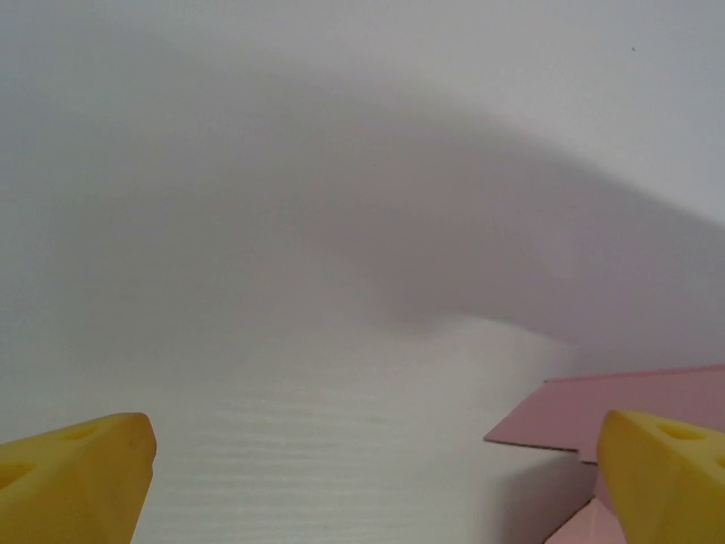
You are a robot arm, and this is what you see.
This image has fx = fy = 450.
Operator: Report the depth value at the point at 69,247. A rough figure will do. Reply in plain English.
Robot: About 13cm from the camera.
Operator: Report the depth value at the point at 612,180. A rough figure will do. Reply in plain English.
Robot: About 24cm from the camera.
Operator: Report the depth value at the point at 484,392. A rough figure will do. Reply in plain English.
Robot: About 18cm from the camera.
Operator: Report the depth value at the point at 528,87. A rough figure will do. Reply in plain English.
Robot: About 22cm from the camera.
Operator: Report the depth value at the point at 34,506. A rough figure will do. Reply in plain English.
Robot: About 6cm from the camera.
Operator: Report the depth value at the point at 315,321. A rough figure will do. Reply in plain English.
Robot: About 16cm from the camera.
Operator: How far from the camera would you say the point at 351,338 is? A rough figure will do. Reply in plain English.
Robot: The depth is 16cm.
